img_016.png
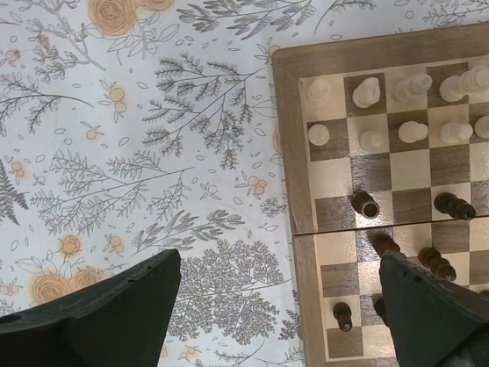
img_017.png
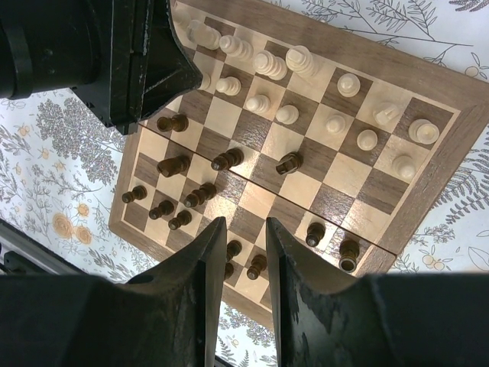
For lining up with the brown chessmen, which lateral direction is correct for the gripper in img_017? Left
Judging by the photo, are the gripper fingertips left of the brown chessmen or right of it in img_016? Left
